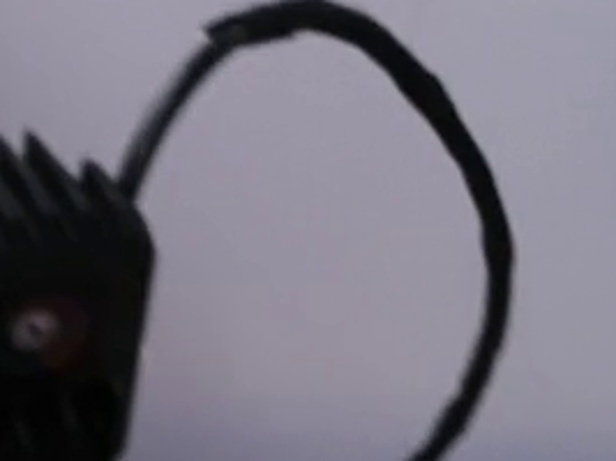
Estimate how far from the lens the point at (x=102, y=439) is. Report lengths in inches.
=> It's roughly 6.7 in from the lens.
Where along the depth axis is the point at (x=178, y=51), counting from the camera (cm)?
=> Maybe 63.4 cm.
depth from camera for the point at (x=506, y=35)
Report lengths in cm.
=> Estimated at 66.8 cm.
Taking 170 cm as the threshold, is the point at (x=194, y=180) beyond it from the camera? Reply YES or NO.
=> NO
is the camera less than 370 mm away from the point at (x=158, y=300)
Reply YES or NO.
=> NO
